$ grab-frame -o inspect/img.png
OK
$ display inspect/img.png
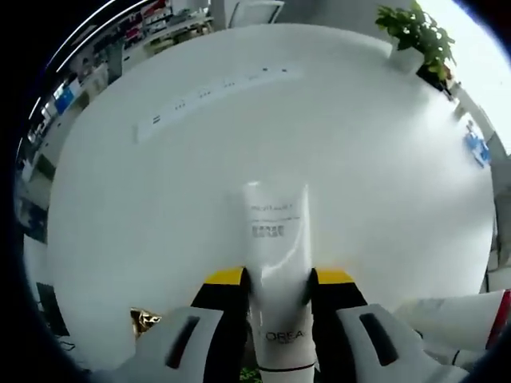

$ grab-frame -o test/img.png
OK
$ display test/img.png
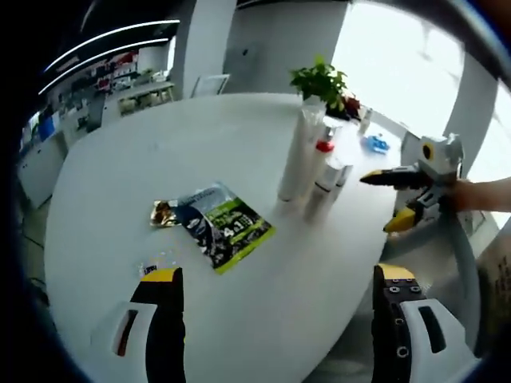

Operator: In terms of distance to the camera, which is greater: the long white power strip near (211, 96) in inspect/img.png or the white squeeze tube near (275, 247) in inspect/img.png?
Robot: the long white power strip
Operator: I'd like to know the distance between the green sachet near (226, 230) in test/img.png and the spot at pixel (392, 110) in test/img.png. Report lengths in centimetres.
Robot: roughly 236 cm
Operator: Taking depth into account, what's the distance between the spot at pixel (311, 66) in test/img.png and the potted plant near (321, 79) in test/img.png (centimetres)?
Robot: roughly 165 cm
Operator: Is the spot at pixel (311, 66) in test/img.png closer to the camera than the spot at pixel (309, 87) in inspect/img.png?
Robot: no
